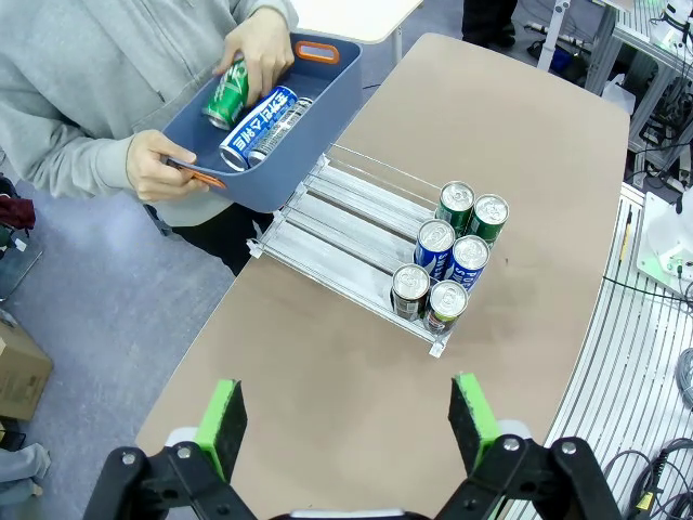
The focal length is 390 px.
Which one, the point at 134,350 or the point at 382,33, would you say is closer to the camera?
the point at 382,33

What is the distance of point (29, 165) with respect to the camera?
44.0 cm

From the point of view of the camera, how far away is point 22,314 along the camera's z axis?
5.604 ft

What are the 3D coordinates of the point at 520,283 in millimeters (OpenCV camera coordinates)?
(299, 33, 630)

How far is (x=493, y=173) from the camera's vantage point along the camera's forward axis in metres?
0.722

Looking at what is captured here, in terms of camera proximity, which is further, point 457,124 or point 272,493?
point 457,124

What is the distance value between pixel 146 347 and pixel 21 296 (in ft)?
3.622

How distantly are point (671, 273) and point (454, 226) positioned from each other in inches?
25.00

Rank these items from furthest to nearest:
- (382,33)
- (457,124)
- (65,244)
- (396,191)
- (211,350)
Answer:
(65,244) → (382,33) → (457,124) → (396,191) → (211,350)

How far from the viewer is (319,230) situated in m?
0.701

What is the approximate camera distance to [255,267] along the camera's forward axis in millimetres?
690

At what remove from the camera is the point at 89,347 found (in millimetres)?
1589

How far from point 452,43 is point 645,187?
1.418m

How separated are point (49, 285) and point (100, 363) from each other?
0.664 metres

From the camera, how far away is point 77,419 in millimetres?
1436

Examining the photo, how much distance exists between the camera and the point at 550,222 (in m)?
0.668

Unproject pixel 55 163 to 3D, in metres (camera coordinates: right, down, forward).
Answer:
(-0.440, -0.153, 0.457)

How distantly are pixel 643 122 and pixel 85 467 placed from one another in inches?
121.51

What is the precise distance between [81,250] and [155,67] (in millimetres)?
1818

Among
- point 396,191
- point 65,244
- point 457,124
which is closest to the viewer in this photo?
point 396,191

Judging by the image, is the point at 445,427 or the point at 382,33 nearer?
the point at 445,427

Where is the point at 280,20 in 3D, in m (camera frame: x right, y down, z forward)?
(-0.103, -0.378, 0.517)

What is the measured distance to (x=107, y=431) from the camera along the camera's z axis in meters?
1.411
